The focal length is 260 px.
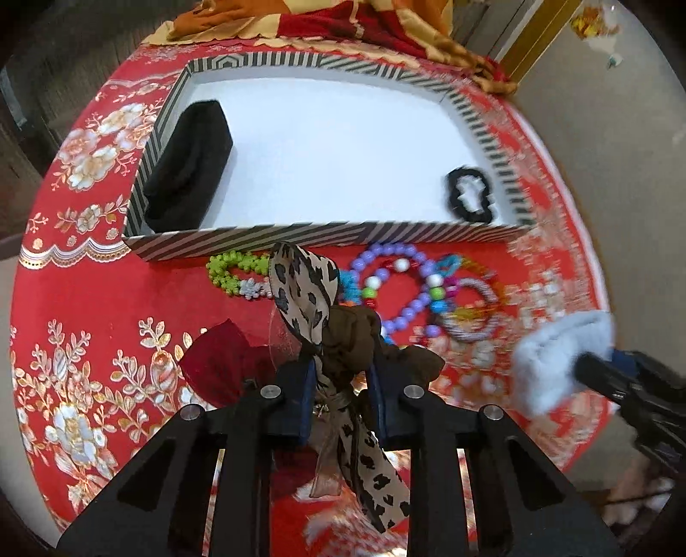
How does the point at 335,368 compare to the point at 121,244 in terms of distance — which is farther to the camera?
the point at 121,244

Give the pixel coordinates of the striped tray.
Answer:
[300,240]

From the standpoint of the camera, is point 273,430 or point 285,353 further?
point 285,353

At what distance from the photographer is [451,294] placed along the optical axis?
0.592 feet

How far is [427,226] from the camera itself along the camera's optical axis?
0.165 m

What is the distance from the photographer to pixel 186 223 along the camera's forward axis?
5.36 inches

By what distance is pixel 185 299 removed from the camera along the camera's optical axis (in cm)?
14.8

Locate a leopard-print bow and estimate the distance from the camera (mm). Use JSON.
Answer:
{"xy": [308, 298], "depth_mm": 104}

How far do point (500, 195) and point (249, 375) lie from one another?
28.4 cm

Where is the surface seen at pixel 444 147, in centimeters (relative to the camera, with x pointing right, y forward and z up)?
(11.8, 25.3, 14.9)

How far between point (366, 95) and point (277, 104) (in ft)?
0.354

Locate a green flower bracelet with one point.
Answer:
(236, 274)

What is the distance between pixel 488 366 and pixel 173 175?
26.2 cm

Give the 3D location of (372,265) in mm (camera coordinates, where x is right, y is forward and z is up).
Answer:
(23, 183, 10)

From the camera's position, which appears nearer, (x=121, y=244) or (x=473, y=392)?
(x=121, y=244)

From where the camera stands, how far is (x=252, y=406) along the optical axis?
0.235 feet

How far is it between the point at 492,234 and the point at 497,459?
0.199 meters

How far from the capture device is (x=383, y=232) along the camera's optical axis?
0.166 metres

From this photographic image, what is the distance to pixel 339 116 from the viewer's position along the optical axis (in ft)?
0.747

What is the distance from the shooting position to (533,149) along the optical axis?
344 millimetres
